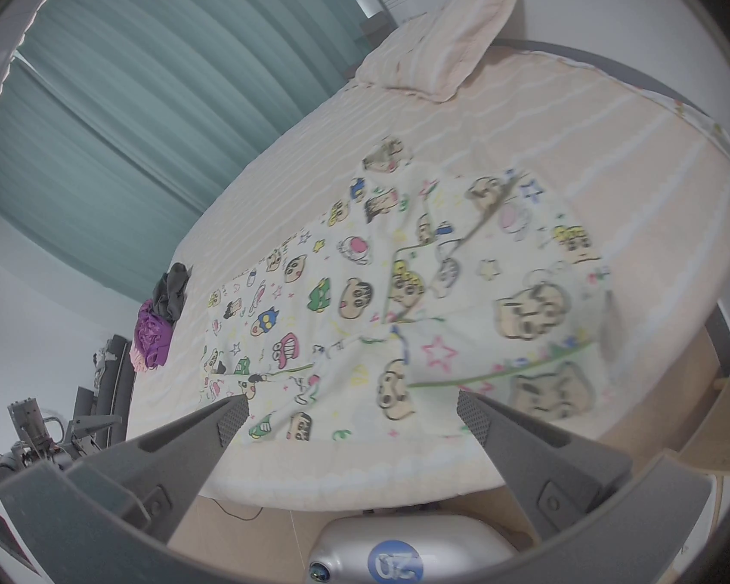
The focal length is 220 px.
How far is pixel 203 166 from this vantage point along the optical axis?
120.3cm

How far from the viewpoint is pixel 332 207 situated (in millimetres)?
359

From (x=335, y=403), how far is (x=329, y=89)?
1.701 metres

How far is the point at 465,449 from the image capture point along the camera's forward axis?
0.483 ft

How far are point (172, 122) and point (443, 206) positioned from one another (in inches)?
70.01

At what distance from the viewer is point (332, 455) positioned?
192 millimetres

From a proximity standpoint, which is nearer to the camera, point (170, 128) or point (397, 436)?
point (397, 436)

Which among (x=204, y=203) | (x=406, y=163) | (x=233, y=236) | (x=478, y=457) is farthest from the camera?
(x=204, y=203)

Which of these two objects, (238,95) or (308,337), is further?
(238,95)

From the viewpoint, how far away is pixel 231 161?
125.6cm

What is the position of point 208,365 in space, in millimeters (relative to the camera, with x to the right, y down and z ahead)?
(-308, 147, 367)

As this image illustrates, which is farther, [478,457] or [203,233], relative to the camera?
[203,233]

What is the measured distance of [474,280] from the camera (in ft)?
0.662

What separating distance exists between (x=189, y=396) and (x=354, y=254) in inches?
18.41

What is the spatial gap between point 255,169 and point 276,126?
0.570 metres

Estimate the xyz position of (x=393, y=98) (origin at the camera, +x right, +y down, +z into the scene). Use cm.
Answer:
(8.7, -53.0, 49.0)

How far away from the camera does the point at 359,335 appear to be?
0.669 ft

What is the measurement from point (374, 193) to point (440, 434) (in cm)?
29.4

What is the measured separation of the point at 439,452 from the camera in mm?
155

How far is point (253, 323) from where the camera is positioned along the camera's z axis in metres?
0.350

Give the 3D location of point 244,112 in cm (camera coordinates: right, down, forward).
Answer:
(-74.7, -114.6, 104.9)

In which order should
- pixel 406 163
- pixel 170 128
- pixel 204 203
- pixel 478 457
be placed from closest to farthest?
pixel 478 457
pixel 406 163
pixel 170 128
pixel 204 203

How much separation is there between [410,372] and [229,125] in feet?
5.630
